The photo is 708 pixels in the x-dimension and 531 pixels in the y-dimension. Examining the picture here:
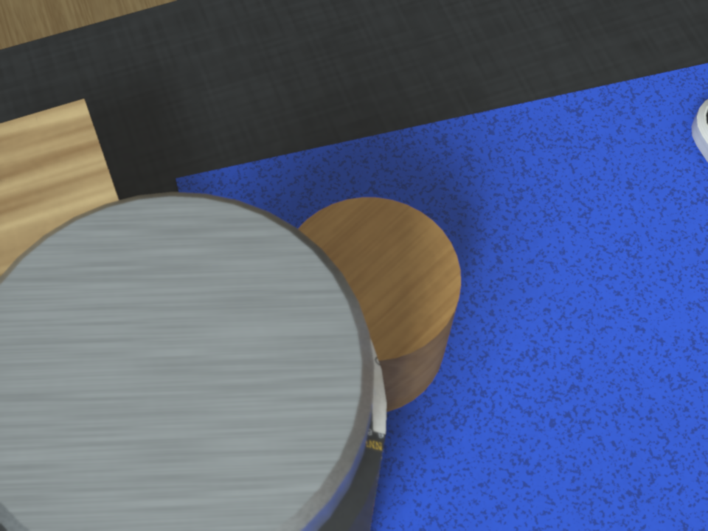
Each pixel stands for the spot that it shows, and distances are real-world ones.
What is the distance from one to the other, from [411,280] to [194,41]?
11.8 centimetres

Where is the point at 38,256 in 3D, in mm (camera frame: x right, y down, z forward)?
(-51, -1, 175)

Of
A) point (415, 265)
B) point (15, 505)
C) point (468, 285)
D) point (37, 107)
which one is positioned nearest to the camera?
point (15, 505)

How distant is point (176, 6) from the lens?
324 mm

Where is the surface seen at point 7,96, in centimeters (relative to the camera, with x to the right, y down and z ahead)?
(-9.9, -4.8, 30.8)

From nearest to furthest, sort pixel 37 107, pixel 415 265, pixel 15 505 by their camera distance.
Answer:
1. pixel 15 505
2. pixel 415 265
3. pixel 37 107

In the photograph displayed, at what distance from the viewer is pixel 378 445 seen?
0.182 m

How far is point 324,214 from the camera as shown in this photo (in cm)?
25.1

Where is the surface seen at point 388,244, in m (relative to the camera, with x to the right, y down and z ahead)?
(0.008, -0.005, 0.248)

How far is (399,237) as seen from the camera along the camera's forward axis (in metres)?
0.249

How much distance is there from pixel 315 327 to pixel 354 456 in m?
0.021

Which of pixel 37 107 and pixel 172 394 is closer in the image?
pixel 172 394

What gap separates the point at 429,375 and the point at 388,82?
0.095 m

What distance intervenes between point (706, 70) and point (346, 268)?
0.140m

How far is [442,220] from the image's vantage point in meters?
0.293

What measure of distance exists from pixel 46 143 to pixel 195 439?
0.119 metres

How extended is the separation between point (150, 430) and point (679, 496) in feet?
0.493

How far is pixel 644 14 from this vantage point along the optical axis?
327 mm

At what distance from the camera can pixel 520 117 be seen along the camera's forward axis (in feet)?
1.011

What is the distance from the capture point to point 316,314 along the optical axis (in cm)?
17.1

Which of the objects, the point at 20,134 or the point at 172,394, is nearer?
the point at 172,394

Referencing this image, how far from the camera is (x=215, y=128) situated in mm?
305

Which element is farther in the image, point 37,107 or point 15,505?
point 37,107
